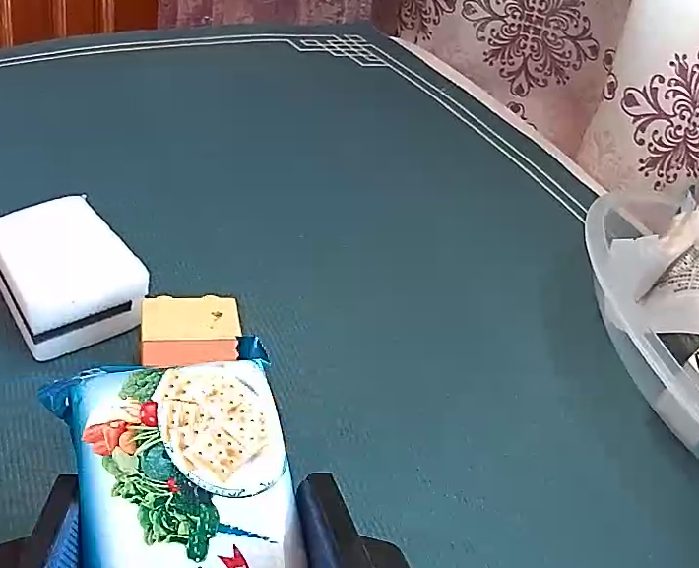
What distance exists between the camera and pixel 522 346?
0.267 metres

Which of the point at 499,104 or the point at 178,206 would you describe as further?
the point at 499,104

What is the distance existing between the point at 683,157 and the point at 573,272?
213mm

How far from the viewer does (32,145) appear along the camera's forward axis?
0.301 meters

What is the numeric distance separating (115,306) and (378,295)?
0.379ft

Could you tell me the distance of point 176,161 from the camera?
0.315 metres

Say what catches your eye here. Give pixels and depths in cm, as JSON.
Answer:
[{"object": "orange block", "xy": [192, 332], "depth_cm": 18.3}, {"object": "soda biscuit pack", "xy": [204, 556], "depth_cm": 9.6}, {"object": "teal table", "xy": [394, 251], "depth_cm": 29.6}]

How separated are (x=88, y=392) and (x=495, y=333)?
19.7 cm

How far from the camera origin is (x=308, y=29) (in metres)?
0.539

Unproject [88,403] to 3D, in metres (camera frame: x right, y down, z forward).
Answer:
(-0.051, 0.023, 0.109)

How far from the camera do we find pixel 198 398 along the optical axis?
0.384ft

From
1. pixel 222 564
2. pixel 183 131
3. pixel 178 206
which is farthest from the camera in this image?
pixel 183 131

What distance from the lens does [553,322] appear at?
11.24 inches

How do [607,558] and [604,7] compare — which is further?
[604,7]

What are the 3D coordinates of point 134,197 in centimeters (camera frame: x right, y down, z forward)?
(-10.4, -4.4, 28.4)

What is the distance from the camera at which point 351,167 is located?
13.76 inches

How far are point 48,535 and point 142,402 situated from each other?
0.035m

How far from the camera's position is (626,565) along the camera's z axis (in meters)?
0.191
